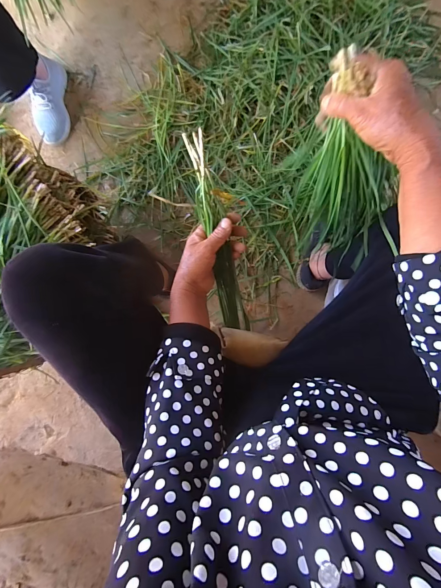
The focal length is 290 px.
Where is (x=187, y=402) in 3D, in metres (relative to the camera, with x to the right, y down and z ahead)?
(-0.040, 0.131, 0.346)

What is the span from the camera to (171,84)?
0.791 metres

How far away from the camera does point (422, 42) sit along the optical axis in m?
0.701

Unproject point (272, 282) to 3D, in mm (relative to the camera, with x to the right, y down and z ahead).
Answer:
(144, -31, 783)

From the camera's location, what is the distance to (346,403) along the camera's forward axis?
1.126 ft

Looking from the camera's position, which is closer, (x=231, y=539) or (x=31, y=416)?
(x=231, y=539)

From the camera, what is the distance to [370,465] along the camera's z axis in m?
0.226

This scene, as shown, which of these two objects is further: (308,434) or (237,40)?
(237,40)

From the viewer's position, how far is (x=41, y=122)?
79.8 cm

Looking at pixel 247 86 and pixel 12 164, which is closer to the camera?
pixel 12 164

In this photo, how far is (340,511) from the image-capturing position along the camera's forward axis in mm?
203

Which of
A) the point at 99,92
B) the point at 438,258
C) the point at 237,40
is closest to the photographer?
the point at 438,258

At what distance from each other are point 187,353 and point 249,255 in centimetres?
46.2

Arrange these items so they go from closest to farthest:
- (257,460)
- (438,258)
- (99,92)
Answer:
(257,460) < (438,258) < (99,92)

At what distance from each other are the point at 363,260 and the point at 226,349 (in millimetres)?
257

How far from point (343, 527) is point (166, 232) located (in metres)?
0.733

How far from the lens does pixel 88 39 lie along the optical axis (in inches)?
31.84

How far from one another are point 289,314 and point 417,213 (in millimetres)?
505

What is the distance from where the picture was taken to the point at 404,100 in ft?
0.902

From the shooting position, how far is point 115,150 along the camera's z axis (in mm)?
814

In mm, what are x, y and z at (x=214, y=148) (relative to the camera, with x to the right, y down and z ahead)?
(-15, -393, 773)

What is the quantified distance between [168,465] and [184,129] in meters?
0.792

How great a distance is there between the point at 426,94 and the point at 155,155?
0.735 metres
